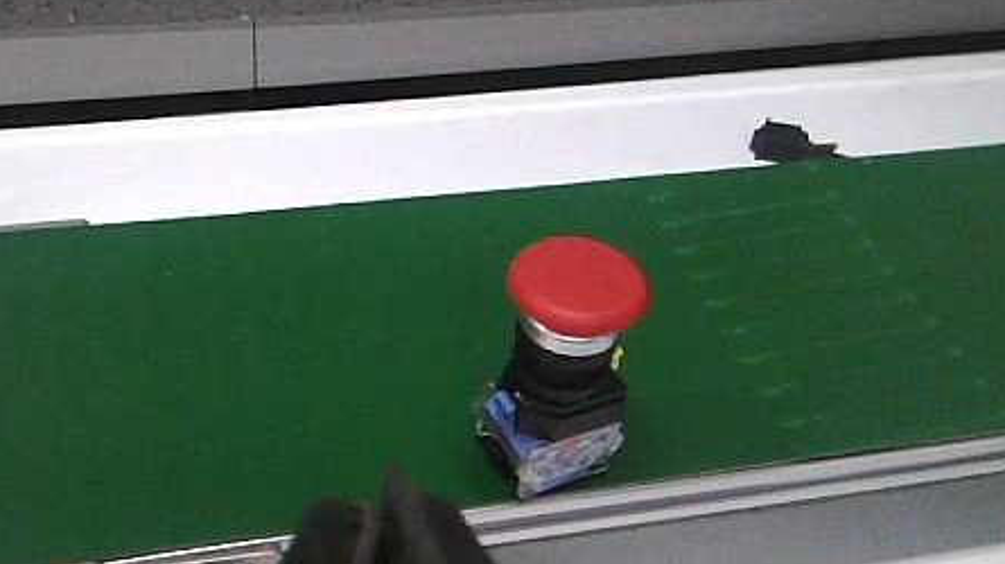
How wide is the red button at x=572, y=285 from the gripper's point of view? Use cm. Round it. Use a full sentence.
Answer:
The real width of the red button at x=572, y=285 is roughly 4 centimeters.
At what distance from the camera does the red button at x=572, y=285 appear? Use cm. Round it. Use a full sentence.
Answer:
The red button at x=572, y=285 has a depth from the camera of 30 centimeters.
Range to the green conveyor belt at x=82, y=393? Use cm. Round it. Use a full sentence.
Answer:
Along the camera's viewing axis, the green conveyor belt at x=82, y=393 is 36 centimeters out.
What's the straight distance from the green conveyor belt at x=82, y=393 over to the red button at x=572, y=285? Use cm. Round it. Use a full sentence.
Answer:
Going straight from the green conveyor belt at x=82, y=393 to the red button at x=572, y=285 covers 16 centimeters.
